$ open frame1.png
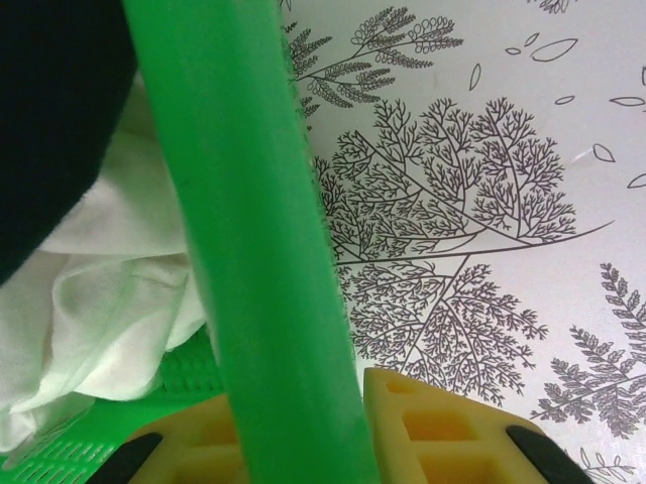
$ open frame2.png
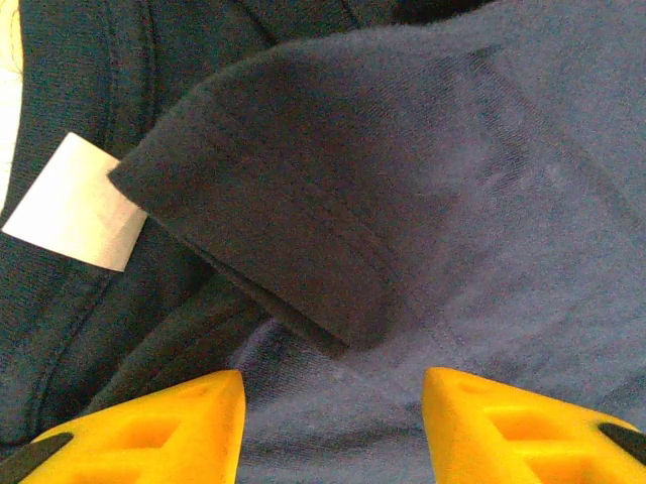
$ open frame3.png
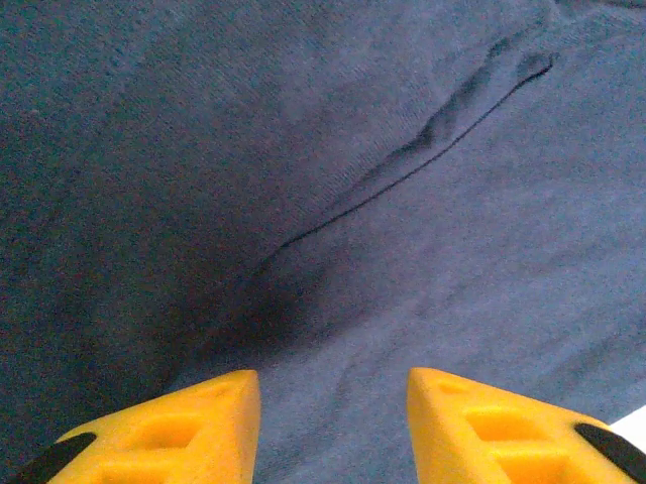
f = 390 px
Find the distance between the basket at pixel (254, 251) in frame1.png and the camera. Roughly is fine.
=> around 4 centimetres
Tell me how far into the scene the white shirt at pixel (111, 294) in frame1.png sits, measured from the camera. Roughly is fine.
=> around 11 centimetres
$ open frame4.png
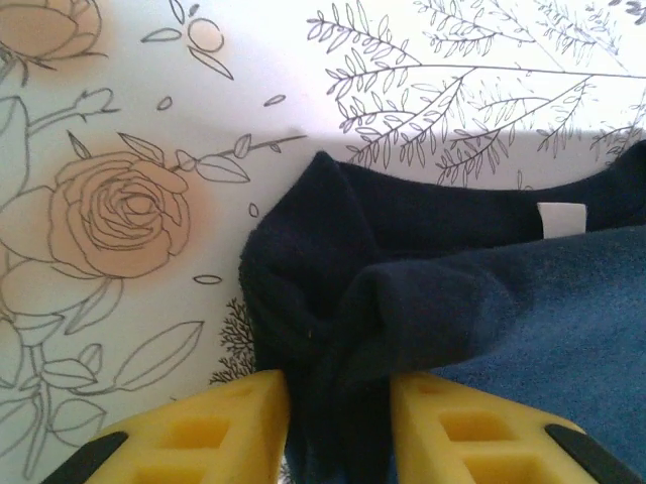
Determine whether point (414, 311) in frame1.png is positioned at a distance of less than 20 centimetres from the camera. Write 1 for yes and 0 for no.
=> 1
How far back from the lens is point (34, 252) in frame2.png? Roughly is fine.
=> around 10 centimetres
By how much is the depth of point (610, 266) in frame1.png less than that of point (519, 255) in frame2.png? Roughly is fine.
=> 3 centimetres
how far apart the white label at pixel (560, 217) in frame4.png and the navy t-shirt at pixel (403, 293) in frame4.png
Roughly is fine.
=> around 9 centimetres
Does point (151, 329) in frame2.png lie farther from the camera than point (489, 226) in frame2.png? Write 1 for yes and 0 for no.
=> 0
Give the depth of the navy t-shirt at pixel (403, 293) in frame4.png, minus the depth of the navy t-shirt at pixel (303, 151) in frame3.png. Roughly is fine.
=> -4 centimetres
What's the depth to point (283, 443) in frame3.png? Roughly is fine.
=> around 13 centimetres
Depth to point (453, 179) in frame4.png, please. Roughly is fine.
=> around 12 centimetres
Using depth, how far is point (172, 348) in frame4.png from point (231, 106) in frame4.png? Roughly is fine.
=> around 6 centimetres
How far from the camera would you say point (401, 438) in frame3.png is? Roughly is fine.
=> around 14 centimetres
